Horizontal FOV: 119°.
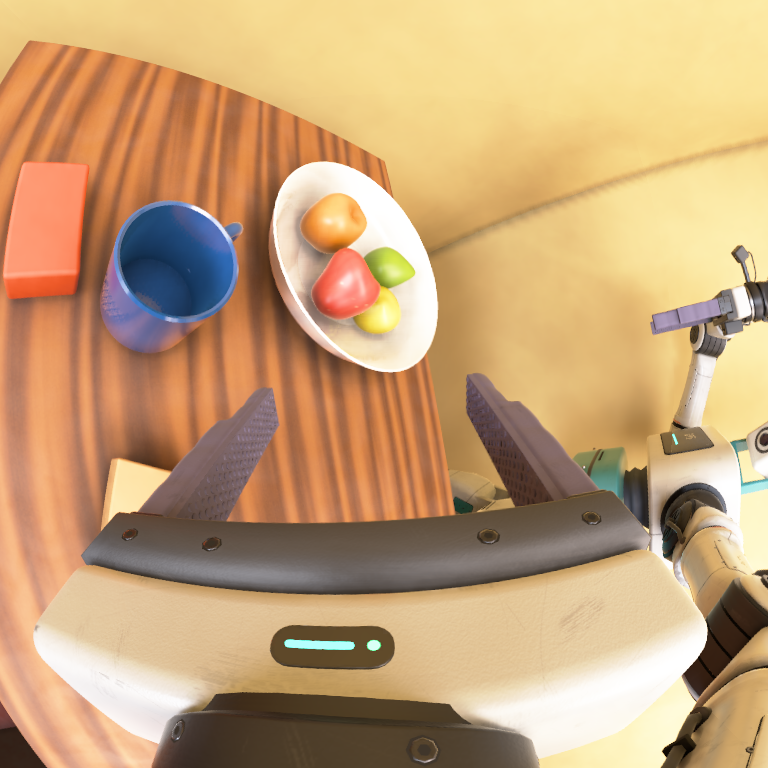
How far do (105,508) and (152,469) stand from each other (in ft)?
0.164

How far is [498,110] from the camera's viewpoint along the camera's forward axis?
0.573m

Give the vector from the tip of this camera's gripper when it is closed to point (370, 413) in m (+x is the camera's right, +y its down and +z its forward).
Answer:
(-0.008, 0.026, 0.230)

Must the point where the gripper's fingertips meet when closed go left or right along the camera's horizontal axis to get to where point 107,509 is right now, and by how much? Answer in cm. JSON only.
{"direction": "left", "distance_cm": 17.4}

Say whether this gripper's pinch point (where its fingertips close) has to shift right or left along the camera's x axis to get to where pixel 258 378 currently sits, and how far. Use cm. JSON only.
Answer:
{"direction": "left", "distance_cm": 10.9}

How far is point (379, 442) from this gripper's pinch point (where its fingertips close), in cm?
24.0

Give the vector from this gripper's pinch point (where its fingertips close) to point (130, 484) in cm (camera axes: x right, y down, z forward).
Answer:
(-15.6, 5.5, -1.5)

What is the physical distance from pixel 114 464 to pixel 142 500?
0.032 m

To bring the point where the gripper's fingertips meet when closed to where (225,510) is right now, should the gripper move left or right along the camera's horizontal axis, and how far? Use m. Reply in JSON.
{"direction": "left", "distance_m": 0.054}

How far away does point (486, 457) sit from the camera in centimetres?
119.5

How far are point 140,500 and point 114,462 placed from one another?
3.3 centimetres

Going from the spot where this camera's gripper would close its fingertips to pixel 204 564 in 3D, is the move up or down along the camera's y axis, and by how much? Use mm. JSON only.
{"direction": "down", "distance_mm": 27}

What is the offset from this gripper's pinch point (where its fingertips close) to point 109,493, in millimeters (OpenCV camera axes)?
(-174, 63, -18)

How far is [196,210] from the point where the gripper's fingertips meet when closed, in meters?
0.179

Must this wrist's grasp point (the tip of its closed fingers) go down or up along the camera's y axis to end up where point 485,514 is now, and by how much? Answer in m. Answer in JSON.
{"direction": "down", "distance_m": 0.019}

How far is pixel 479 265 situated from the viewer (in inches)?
45.96

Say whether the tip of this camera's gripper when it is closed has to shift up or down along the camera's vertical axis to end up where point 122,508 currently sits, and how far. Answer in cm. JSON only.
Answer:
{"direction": "down", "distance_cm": 7.0}

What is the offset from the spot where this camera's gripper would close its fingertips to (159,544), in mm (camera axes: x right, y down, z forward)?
(-43, 27, -141)

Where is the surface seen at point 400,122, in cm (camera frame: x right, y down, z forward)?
(3.2, -51.0, 59.5)

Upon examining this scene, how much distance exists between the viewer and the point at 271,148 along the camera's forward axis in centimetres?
38.5
